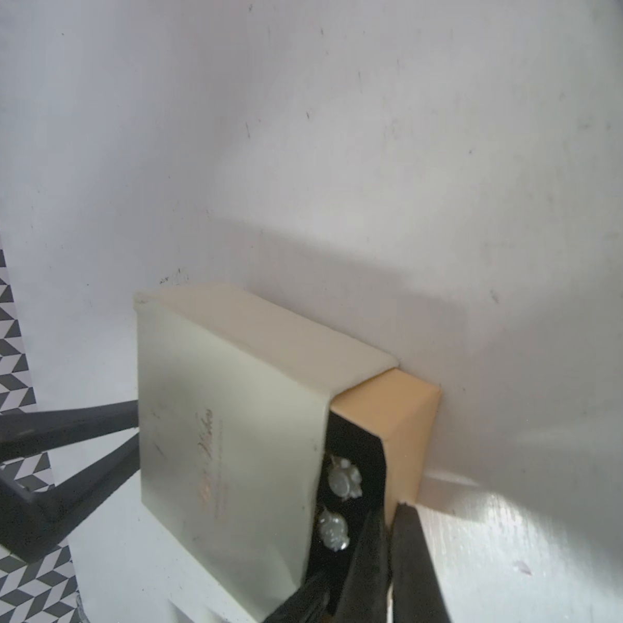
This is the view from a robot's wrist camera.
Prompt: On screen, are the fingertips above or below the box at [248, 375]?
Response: Below.

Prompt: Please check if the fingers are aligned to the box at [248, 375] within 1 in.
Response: No.

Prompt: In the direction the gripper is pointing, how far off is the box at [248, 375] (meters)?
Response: 0.021

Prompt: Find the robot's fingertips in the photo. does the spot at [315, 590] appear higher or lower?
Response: Lower.

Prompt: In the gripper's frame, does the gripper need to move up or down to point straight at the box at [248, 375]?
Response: up

